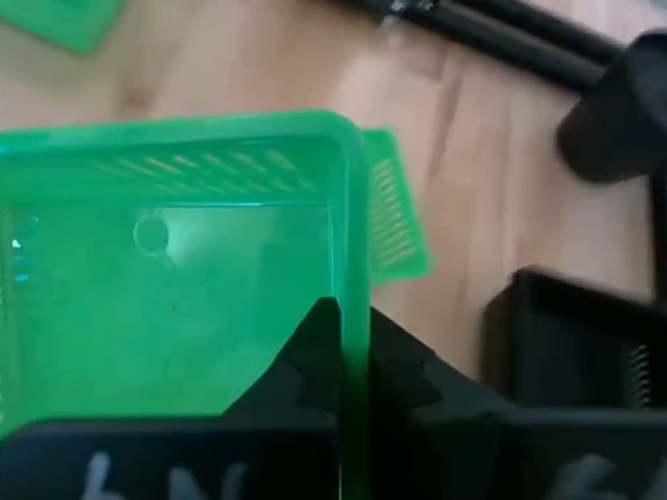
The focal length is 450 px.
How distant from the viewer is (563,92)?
508 mm

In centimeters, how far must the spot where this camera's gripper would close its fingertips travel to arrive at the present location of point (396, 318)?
25.4

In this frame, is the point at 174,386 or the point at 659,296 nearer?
the point at 174,386

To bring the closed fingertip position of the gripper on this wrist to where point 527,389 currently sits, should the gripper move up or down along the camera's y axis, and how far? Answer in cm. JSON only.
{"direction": "down", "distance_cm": 7.2}

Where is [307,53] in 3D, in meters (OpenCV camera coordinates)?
(-0.025, -0.183, 0.418)

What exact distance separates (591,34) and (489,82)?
13.9cm

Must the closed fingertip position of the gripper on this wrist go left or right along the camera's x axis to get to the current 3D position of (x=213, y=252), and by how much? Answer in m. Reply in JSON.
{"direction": "left", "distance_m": 0.046}

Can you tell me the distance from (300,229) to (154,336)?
0.234 ft

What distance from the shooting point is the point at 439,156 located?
0.43m

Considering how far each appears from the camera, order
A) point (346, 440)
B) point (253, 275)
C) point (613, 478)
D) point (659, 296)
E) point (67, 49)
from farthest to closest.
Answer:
point (659, 296) > point (67, 49) > point (253, 275) > point (346, 440) > point (613, 478)

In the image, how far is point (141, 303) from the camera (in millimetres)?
171

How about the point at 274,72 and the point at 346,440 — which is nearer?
the point at 346,440

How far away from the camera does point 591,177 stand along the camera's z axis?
45.9 cm

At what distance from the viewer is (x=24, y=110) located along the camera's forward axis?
1.035 feet

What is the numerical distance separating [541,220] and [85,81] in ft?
1.36

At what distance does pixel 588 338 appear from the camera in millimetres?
389

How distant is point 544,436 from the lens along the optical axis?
0.04 meters

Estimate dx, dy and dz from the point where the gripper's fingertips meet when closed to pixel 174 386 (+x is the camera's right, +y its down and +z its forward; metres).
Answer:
(-0.062, 0.035, 0.060)

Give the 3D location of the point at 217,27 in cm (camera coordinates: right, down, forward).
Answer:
(-10.4, -20.0, 39.5)

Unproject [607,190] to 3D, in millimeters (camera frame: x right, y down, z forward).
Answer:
(275, -60, 480)

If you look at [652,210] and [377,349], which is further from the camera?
[652,210]

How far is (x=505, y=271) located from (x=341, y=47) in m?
0.26

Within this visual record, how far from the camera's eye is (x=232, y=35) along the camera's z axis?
0.40m

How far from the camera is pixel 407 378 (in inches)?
2.77

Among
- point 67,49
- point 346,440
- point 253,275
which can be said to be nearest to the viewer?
point 346,440

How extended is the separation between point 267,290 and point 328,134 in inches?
3.71

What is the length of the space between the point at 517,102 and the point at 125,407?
46.4 cm
